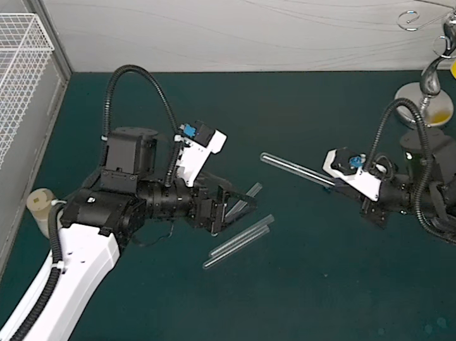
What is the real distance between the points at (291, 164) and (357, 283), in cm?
29.0
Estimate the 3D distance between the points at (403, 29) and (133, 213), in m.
0.651
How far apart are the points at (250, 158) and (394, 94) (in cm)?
53.8
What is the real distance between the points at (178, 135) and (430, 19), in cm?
58.4
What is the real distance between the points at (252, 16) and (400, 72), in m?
0.444
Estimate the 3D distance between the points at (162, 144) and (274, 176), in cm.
21.2
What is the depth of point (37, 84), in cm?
76.9
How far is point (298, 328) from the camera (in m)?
0.827
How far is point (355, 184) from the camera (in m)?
0.669
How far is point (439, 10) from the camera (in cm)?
95.7
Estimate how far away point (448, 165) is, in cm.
59.3
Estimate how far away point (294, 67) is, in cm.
125.5
